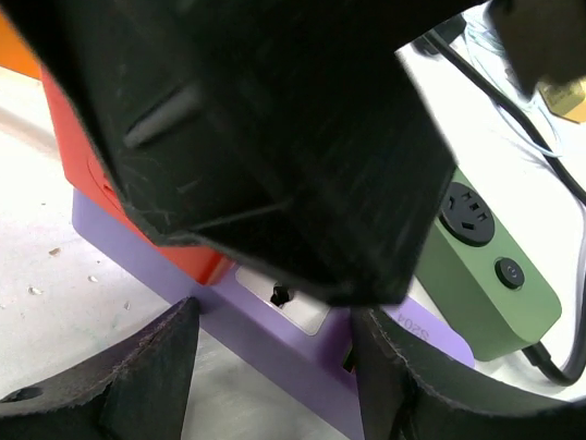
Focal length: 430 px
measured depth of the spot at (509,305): 188 mm
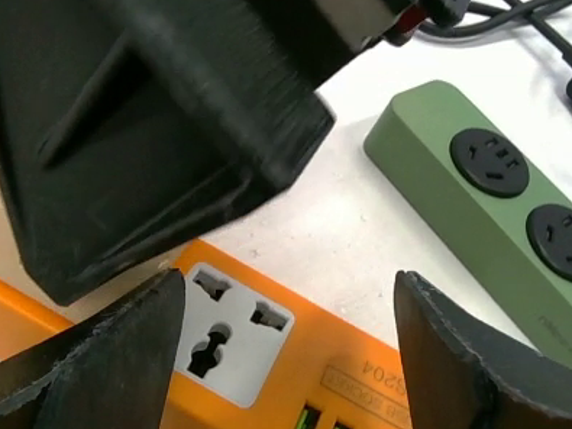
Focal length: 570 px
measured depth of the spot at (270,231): 212 mm
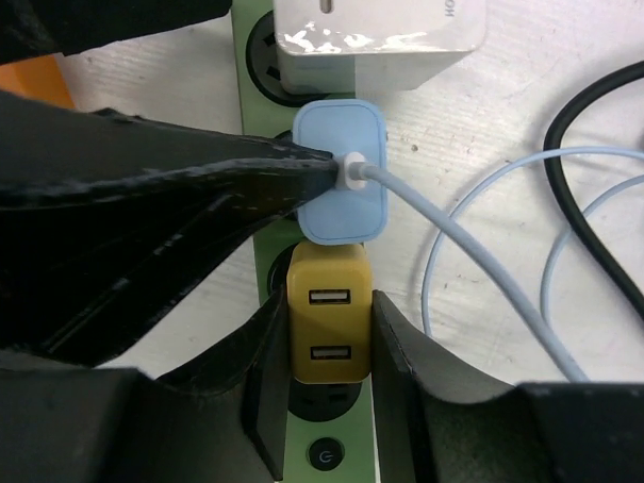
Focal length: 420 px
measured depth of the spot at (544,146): 183 mm
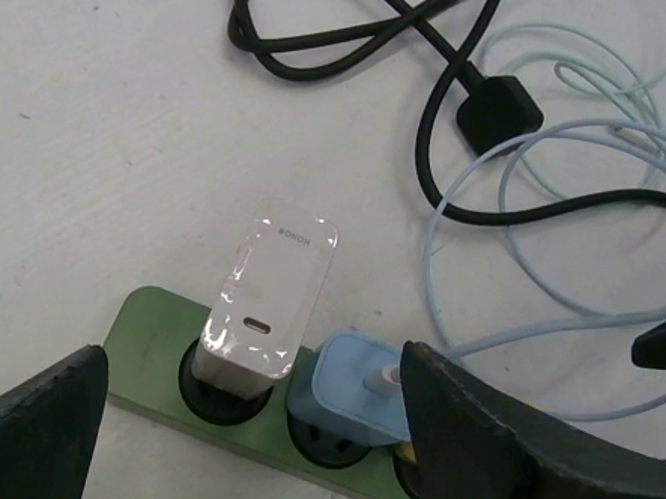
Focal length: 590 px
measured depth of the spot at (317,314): 270 mm
